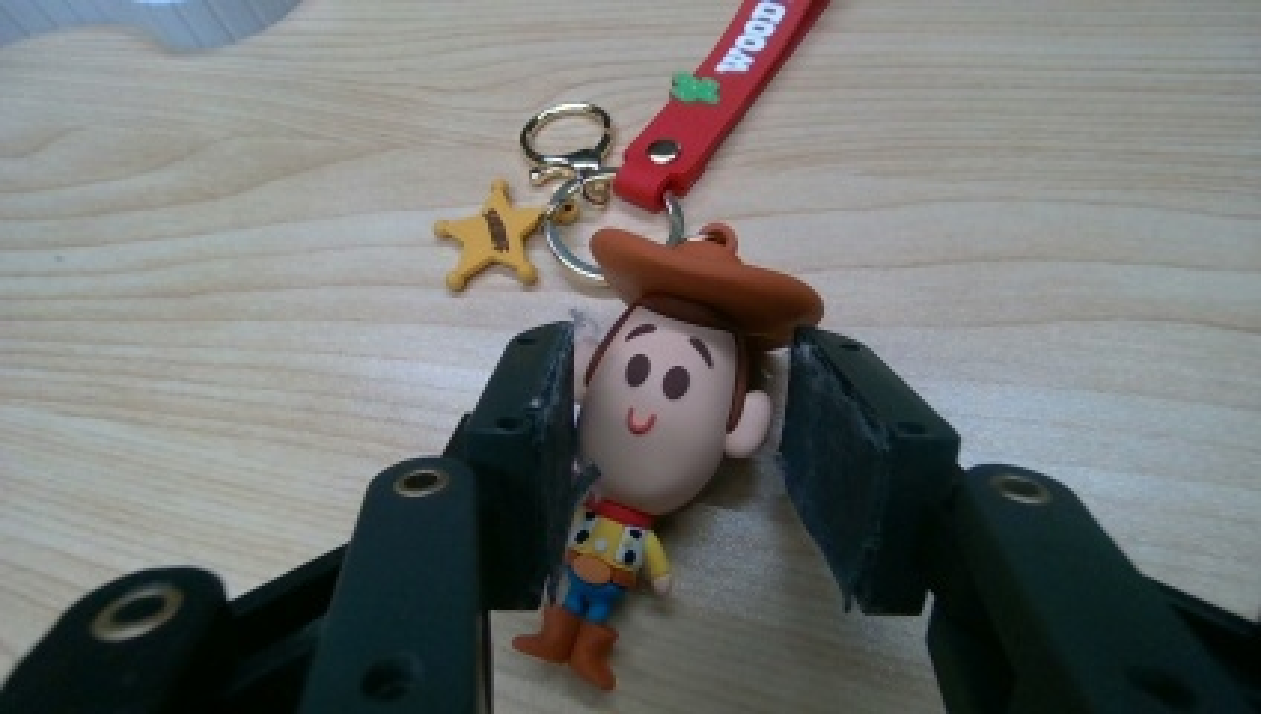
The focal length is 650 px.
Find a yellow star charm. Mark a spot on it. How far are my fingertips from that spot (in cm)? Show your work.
Where the fingertips would meet: pixel (680, 394), depth ≈ 11.2 cm
Yellow star charm: pixel (492, 233), depth ≈ 14.6 cm
Forward = object depth - fingertip depth = 14.6 - 11.2 = 3.4 cm
Right of the fingertips ≈ -4.0 cm
Down from the fingertips ≈ -3.4 cm
Straight-line distance = √(forward² + right² + down²) = √(3.4² + (-4.0)² + (-3.4)²) = 6.3 cm
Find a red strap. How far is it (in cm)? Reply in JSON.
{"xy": [685, 135], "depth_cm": 15.0}
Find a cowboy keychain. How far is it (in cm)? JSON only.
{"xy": [676, 412], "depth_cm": 8.5}
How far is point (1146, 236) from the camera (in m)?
0.130
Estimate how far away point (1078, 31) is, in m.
0.160
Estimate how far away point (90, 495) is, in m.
0.131
